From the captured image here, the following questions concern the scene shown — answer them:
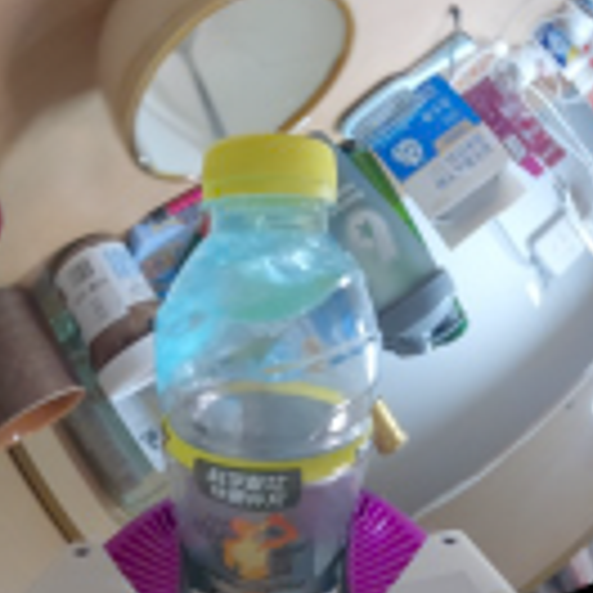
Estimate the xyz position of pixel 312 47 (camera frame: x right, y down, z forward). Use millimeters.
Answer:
(9, -105, 140)

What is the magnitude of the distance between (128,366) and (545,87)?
72.0 cm

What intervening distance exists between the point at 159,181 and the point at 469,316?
534 millimetres

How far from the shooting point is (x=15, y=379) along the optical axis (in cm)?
19.8

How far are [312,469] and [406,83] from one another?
37.6 centimetres

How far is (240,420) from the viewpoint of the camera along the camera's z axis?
0.260 feet

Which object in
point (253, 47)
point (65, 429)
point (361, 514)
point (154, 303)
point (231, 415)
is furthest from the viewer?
point (65, 429)

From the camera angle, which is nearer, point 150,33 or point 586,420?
point 150,33

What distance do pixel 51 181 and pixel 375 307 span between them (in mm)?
268

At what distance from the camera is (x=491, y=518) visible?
375 mm

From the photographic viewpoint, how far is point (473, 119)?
37.2 cm

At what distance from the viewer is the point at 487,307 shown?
614mm

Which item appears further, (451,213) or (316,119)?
(451,213)

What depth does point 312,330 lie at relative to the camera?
8.2cm

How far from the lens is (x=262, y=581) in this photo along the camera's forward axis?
85 mm

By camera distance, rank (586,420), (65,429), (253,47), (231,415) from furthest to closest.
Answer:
(586,420)
(65,429)
(253,47)
(231,415)

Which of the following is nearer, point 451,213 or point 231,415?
point 231,415

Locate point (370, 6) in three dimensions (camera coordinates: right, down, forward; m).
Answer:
(0.056, -0.205, 0.214)

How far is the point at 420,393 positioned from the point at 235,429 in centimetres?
58.8

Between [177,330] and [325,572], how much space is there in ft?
0.265

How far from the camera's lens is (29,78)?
0.118 metres

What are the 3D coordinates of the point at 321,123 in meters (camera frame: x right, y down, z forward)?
(0.026, -0.166, 0.350)

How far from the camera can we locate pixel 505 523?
0.346 meters
